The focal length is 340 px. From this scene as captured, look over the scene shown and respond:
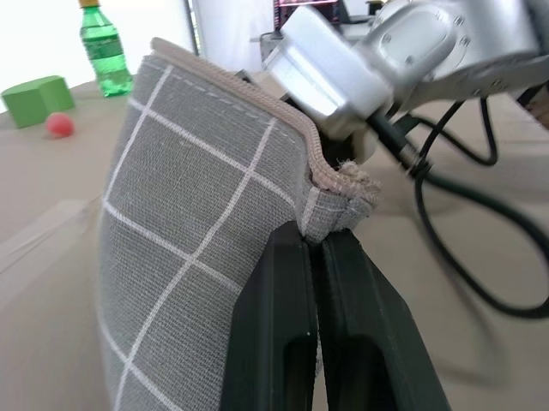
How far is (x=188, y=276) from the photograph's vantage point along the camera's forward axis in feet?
0.340

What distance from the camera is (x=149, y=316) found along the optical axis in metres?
0.103

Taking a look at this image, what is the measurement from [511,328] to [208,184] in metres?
0.151

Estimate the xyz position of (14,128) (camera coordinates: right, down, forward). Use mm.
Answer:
(-425, -128, 545)

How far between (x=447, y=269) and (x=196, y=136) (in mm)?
155

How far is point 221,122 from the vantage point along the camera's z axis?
11.1cm

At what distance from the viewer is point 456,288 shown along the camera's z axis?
0.174m

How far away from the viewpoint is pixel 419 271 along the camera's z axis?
188 mm

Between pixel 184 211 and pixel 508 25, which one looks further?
pixel 508 25

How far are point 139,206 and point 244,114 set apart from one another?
0.047 m

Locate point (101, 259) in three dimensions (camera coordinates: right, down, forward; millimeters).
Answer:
(-59, 18, 115)

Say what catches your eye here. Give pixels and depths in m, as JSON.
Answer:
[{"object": "grey plaid pouch", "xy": [198, 223], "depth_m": 0.108}]

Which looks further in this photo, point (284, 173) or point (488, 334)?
point (488, 334)

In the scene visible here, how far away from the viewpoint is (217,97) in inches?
4.40

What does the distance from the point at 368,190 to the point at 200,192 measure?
2.10 inches

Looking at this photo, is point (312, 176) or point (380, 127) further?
point (380, 127)

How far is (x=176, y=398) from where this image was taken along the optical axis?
9.1cm

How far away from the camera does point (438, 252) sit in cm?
19.8
